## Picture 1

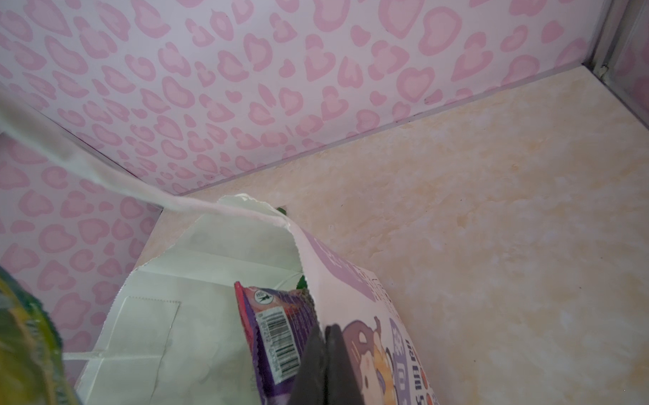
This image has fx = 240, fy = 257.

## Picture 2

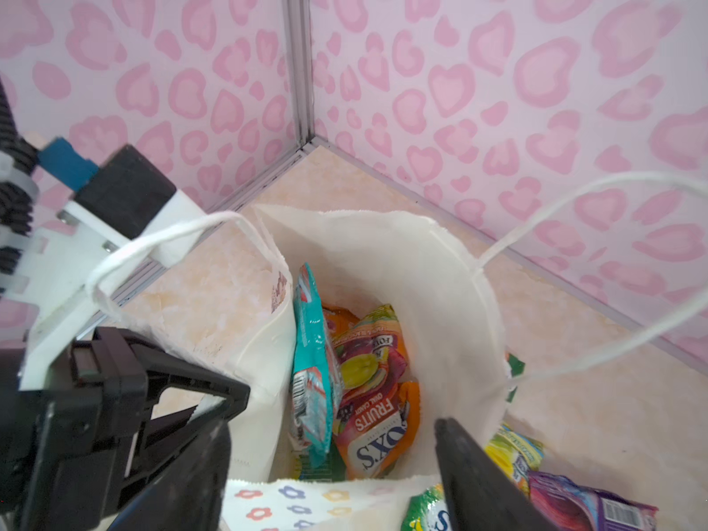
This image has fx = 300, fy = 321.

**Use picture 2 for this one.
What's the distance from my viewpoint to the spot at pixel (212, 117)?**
The camera is separated from the spot at pixel (212, 117) by 508 mm.

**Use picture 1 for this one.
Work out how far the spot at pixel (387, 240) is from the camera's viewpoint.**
The spot at pixel (387, 240) appears at a camera distance of 399 mm.

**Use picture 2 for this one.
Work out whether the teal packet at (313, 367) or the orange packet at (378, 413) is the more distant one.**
Of the teal packet at (313, 367) and the orange packet at (378, 413), the camera is farther from the orange packet.

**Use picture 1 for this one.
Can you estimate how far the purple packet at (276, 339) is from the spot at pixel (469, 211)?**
The vector from the spot at pixel (469, 211) to the purple packet at (276, 339) has a length of 343 mm.

